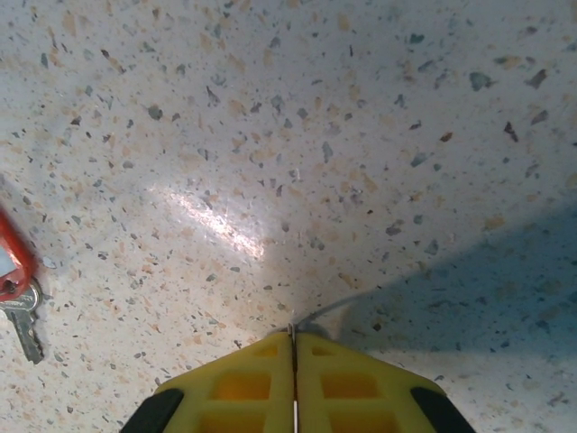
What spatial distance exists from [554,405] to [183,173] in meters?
0.110

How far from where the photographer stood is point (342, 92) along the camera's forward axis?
74 mm

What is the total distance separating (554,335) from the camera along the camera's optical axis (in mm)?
82

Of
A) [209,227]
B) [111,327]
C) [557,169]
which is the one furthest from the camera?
[111,327]

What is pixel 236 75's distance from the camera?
77 millimetres

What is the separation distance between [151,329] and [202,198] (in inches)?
1.91

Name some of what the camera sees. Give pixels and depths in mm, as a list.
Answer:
- red-tagged key [11,262]: 109 mm

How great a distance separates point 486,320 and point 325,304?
0.039 meters

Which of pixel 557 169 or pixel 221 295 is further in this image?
pixel 221 295

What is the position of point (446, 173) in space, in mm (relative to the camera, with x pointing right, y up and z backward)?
(33, 10, -75)

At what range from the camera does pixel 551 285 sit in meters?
0.078

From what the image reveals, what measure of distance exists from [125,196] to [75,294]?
0.042 metres

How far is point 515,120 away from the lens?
0.069 meters

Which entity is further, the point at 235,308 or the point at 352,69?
the point at 235,308

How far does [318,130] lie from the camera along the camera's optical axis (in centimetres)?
7.7

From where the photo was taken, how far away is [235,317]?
0.328 feet

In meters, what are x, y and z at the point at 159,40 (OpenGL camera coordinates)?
(-0.029, 0.040, -0.078)

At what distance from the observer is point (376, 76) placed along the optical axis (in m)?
0.071
